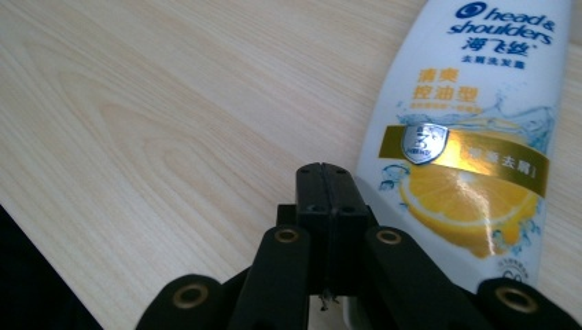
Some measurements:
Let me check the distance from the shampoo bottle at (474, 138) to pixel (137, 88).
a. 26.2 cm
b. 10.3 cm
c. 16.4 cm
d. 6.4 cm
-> c
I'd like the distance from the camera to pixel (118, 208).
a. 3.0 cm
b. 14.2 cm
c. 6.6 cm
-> b
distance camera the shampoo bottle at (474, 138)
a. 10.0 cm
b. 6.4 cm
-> a
